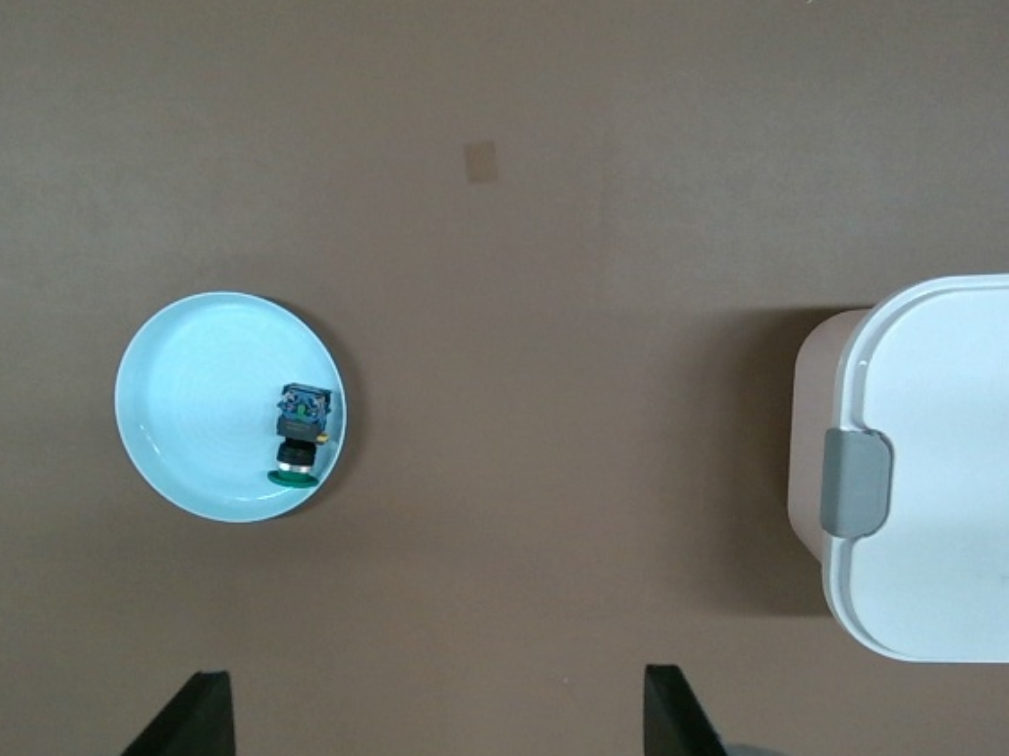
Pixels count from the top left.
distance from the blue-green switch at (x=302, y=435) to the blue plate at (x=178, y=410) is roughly 11.3 centimeters
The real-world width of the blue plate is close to 18.6 centimeters.
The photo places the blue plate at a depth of 56.4 centimeters.
